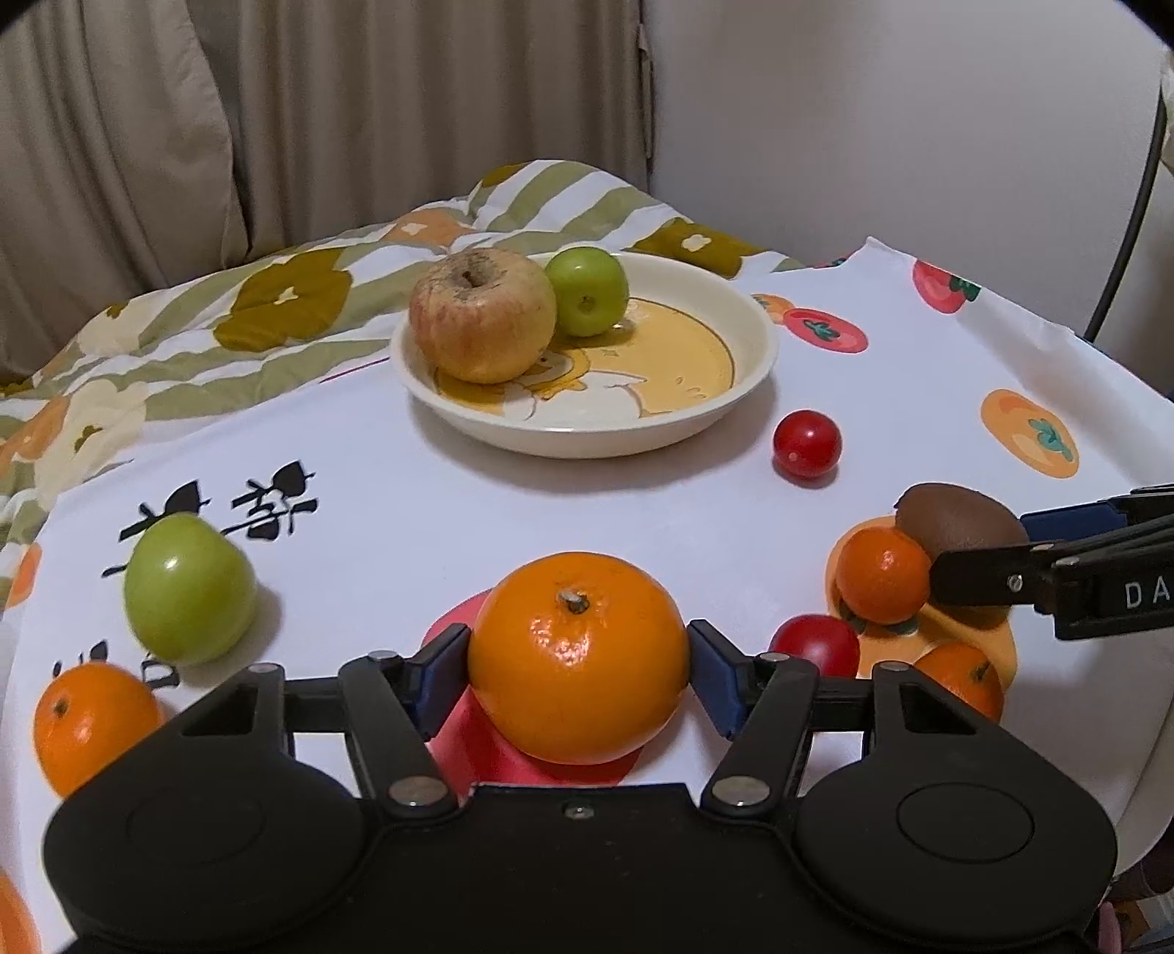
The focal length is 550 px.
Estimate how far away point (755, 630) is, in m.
0.183
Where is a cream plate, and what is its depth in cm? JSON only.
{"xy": [690, 346], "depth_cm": 30.3}
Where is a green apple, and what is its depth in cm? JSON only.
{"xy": [189, 588], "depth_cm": 15.1}
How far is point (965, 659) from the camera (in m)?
0.136
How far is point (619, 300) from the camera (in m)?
0.291
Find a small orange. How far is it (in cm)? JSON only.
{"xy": [580, 643], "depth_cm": 12.4}
